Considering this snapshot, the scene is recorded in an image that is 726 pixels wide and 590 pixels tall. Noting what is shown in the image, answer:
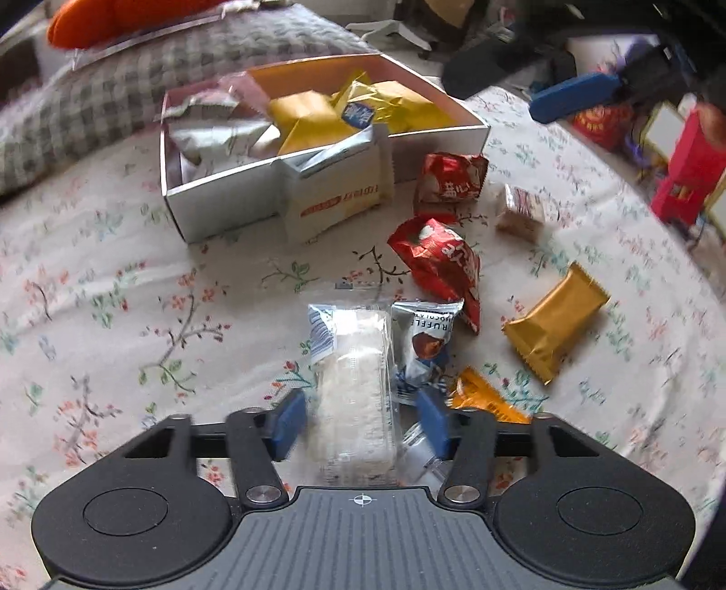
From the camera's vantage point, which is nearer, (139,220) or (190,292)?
(190,292)

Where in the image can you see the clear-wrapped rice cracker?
(354,385)

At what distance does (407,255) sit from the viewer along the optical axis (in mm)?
178

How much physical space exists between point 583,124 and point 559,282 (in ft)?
4.846

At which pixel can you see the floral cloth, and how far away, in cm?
[136,295], 18.0 cm

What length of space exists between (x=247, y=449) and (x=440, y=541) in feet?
0.169

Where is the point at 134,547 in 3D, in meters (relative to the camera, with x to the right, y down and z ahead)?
(-0.040, 0.040, 0.038)

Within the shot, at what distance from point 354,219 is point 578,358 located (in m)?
0.176

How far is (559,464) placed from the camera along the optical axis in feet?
0.210

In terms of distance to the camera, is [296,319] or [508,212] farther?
[508,212]

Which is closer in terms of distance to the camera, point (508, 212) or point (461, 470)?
point (461, 470)

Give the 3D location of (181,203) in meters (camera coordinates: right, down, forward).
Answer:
(-0.109, -0.067, 0.174)

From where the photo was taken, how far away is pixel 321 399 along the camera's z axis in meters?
0.129

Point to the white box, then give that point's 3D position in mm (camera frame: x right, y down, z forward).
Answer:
[226, 200], at (-86, -71, 191)

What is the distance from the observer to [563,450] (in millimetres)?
76

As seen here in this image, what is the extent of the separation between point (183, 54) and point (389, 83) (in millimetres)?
240

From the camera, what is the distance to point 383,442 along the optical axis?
0.122 metres

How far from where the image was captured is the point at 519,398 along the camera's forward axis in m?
0.168

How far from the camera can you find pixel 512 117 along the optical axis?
1.202 feet

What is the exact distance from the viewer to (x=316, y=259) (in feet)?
0.684
